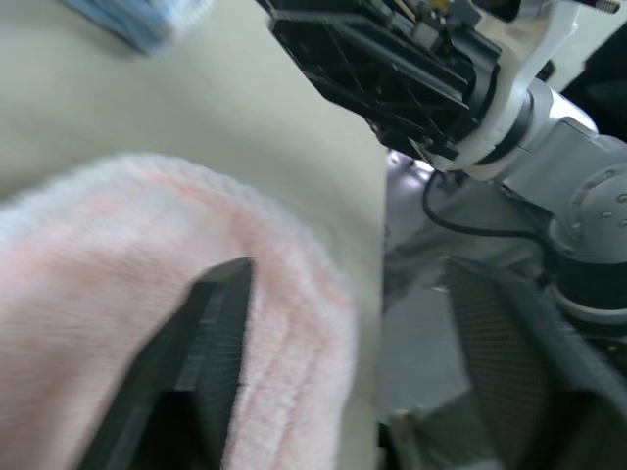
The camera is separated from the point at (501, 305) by 7 centimetres.
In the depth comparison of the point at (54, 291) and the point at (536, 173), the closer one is the point at (54, 291).
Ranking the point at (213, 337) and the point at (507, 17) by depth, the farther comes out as the point at (507, 17).
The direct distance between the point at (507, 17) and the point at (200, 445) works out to 19 centimetres.
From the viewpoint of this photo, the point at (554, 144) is 20 centimetres away.
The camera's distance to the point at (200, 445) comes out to 6 centimetres.
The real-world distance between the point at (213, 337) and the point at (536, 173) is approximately 20 centimetres.
